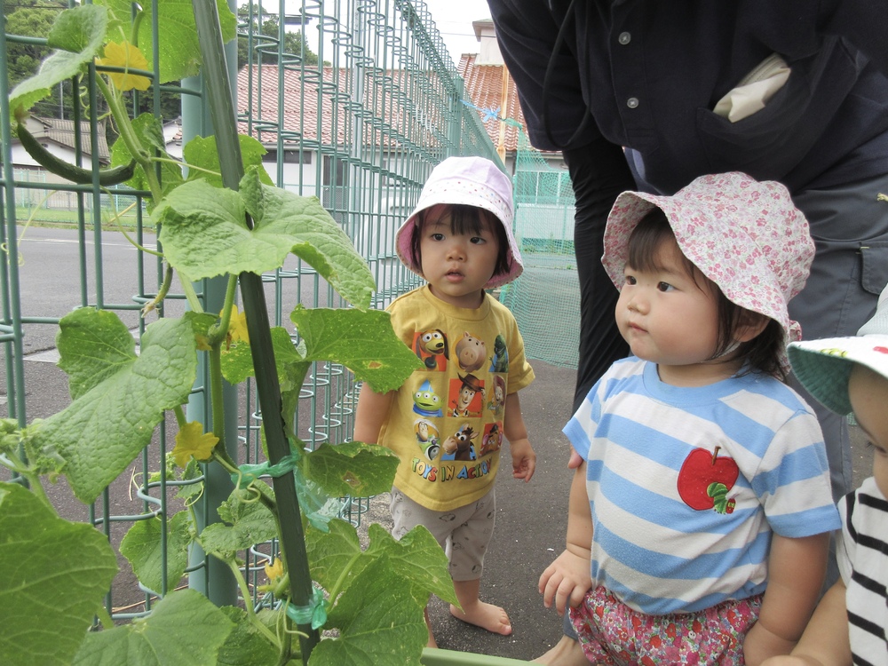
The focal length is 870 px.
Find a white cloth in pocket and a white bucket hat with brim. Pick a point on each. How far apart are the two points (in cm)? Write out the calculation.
White cloth in pocket: pixel (754, 89), depth ~ 98.0 cm
White bucket hat with brim: pixel (727, 239), depth ~ 100.8 cm
Offset in the image plane ~ 16.8 cm
Depth offset = 100.8 - 98.0 = 2.8 cm
Distance = sqrt(offset in the image plane**2 + depth offset**2) = sqrt(16.8**2 + 2.8**2) = 17.0 cm
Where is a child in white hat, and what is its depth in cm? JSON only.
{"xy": [457, 374], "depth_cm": 135.8}
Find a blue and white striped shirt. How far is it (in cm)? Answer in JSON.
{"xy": [697, 483], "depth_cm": 101.6}
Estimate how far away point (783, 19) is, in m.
0.929
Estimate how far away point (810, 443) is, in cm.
98.6
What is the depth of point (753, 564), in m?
1.010
